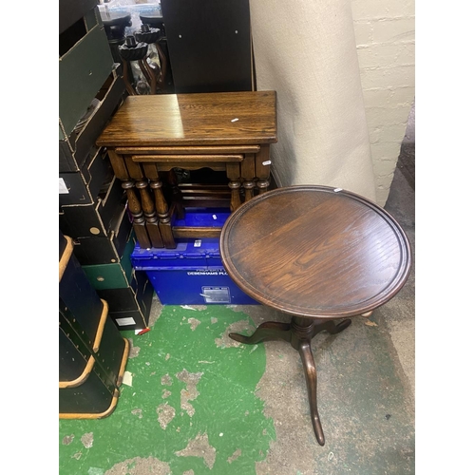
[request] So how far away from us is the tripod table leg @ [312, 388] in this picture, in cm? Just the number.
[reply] 135.9
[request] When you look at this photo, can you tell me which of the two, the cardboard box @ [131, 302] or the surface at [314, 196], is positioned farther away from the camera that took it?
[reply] cardboard box @ [131, 302]
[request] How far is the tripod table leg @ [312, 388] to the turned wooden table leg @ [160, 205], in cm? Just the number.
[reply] 71.7
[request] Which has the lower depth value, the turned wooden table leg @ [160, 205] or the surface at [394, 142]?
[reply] turned wooden table leg @ [160, 205]
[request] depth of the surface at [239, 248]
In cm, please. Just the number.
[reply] 115.2
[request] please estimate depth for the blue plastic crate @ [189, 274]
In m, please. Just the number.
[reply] 1.559
